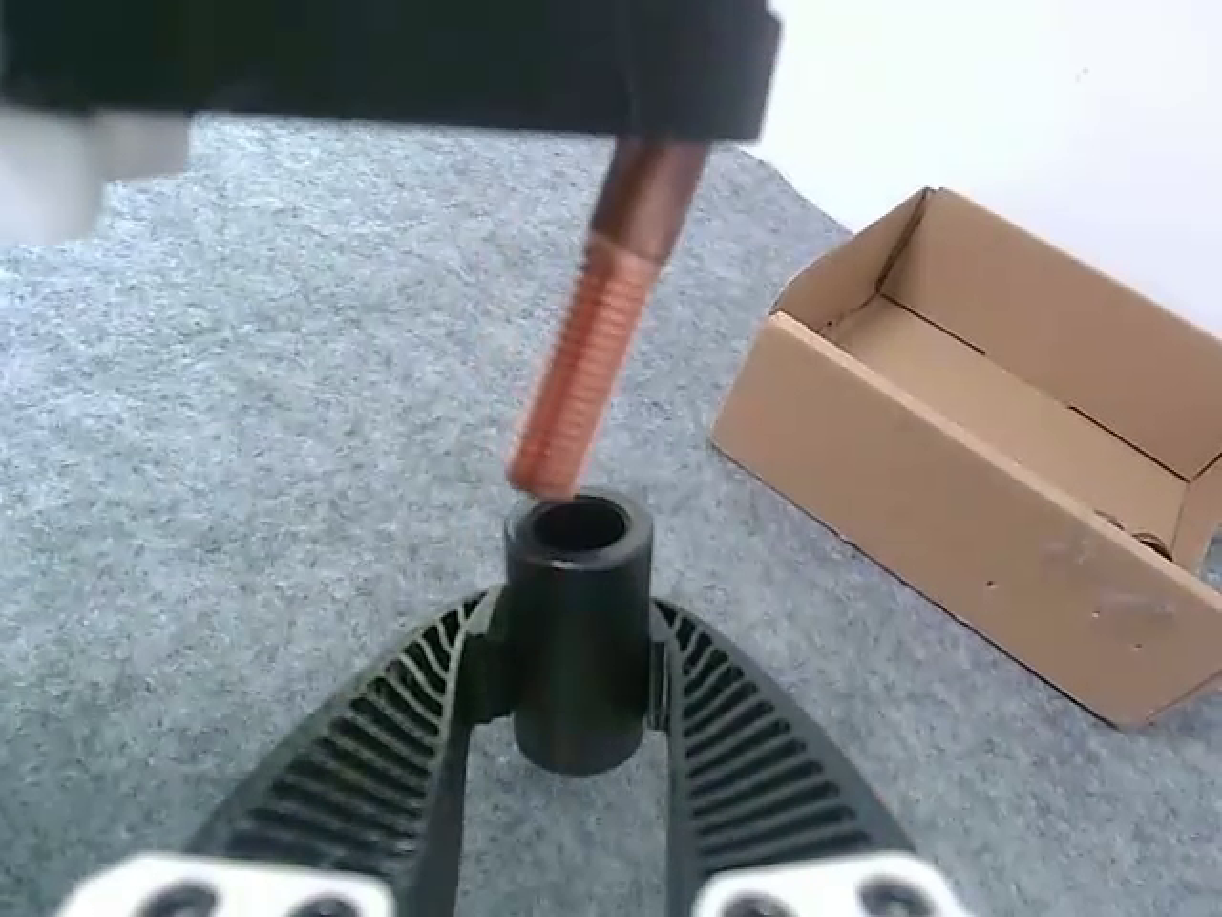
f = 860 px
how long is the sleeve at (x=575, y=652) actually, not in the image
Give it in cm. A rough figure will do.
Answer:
around 4 cm
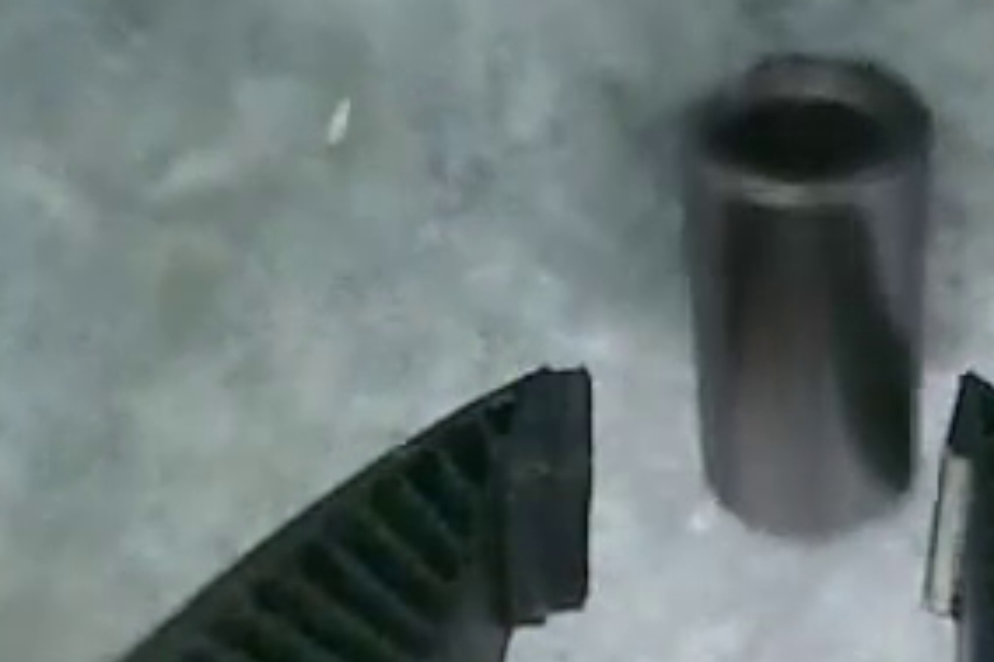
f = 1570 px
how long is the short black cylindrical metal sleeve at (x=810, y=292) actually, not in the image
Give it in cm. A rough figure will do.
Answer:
around 4 cm
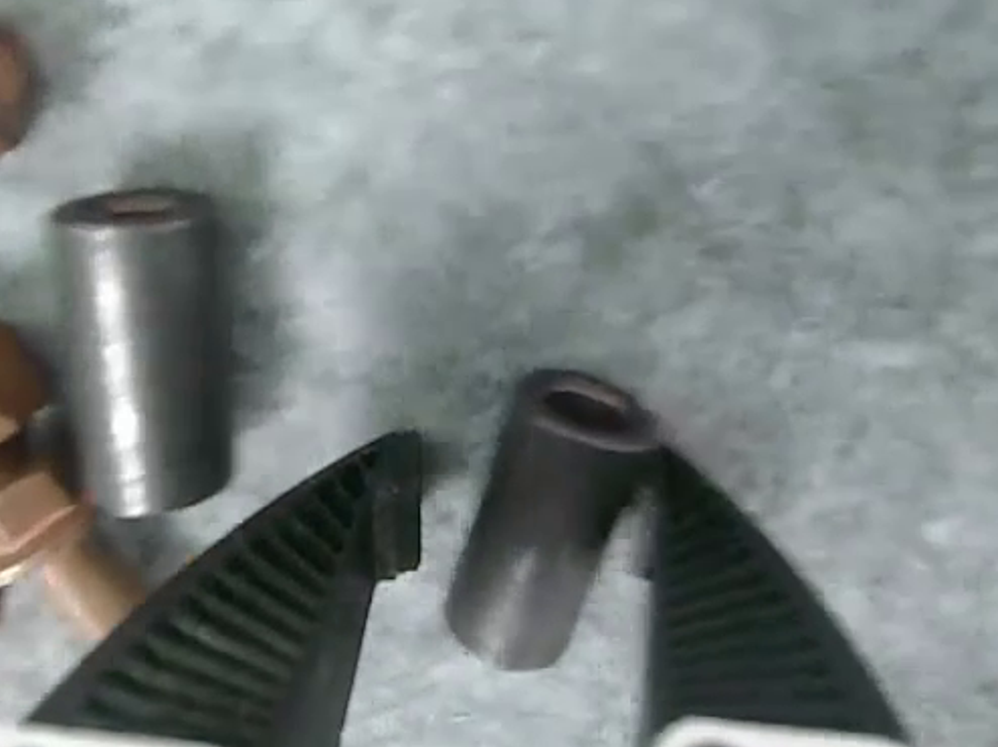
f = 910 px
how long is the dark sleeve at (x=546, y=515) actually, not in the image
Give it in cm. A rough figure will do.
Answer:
around 4 cm
